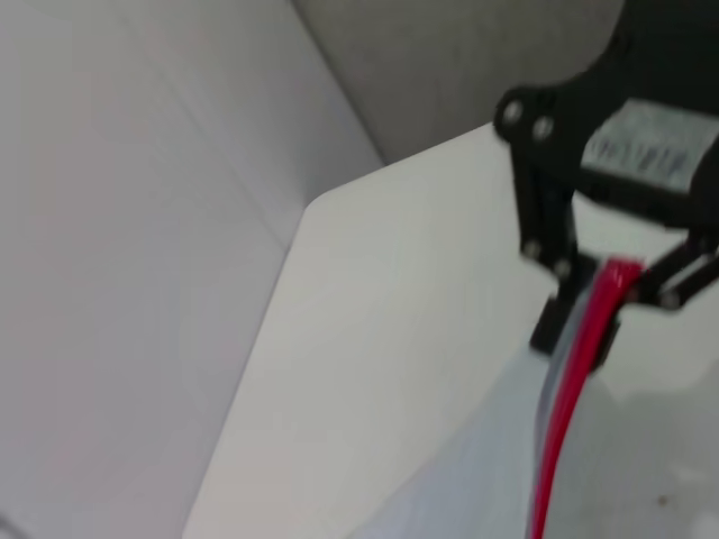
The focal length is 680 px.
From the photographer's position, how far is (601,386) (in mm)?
380

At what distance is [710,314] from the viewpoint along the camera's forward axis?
0.38m

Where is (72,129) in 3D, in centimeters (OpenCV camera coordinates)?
(-19.8, -10.1, 48.8)

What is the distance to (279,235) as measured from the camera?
27.62 inches

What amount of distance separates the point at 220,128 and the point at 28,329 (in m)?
0.31

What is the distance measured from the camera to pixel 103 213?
491 millimetres

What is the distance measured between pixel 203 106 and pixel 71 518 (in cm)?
38.7

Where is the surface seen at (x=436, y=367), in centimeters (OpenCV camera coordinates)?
(5.7, 6.4, 45.9)

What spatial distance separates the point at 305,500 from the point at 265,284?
25.9 centimetres

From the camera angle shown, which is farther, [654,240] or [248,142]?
[248,142]

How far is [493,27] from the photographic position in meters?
0.88

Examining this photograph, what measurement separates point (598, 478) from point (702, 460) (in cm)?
4.8

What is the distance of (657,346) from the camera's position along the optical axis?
0.38m

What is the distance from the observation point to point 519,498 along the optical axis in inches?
14.03

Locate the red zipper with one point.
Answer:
[562,417]

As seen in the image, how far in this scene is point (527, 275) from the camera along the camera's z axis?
47.7 cm

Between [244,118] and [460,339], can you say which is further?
[244,118]

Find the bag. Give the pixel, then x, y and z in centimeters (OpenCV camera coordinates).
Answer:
[472, 484], at (6.6, 11.7, 37.7)
